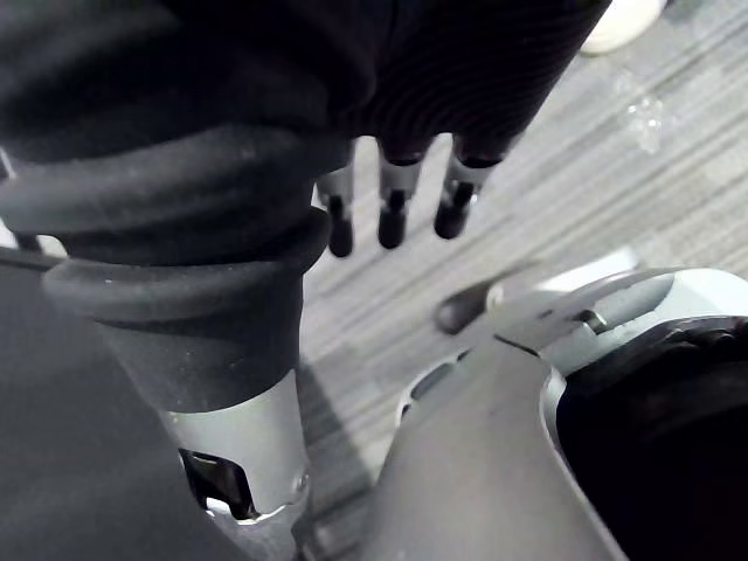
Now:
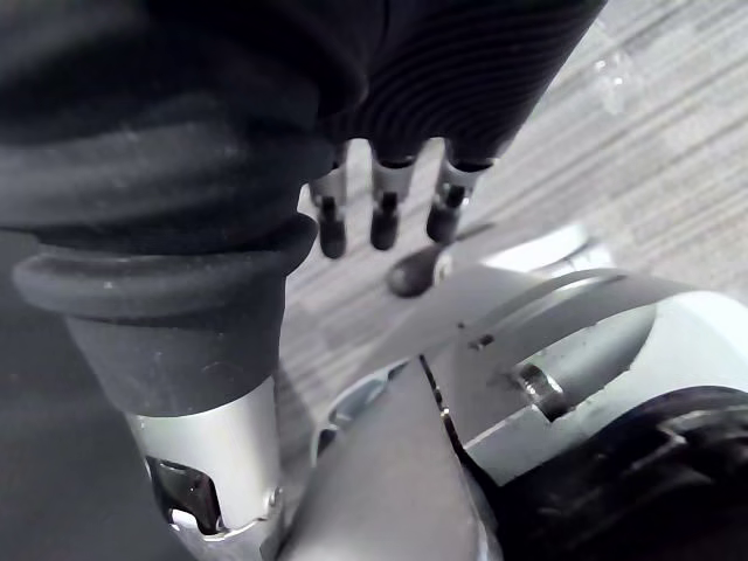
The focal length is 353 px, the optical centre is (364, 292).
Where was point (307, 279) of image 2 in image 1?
[355, 320]
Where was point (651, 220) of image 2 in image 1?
[702, 250]
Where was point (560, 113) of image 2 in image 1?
[597, 155]
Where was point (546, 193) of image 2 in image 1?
[590, 229]
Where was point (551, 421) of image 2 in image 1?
moved
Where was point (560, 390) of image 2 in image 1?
moved
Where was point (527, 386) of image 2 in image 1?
moved
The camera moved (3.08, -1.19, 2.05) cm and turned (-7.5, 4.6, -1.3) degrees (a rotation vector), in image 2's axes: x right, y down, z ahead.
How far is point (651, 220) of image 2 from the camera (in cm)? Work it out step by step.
Same point in image 1: (702, 250)
Lens distortion: small
Corrected for the turn = (702, 250) rotated by (7.5, -4.6, 1.3) degrees = (659, 214)
Disparity in x = 659 - 651 = 8 px, too small to triangulate
Estimated depth ~ 46.2 cm
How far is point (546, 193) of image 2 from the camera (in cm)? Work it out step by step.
Same point in image 1: (590, 229)
Lens distortion: small
Corrected for the turn = (590, 229) rotated by (7.5, -4.6, 1.3) degrees = (560, 189)
Disparity in x = 560 - 546 = 14 px
Pixels from centre = 560 - 364 = 196 px
Depth = (focal length * move right - pixels from centre * move ahead) / disparity = (353 * 3.08 - 196 * 2.05) / 14 = (1087.24 - 401.8) / 14 = 685.44 / 14 = 49.0 cm
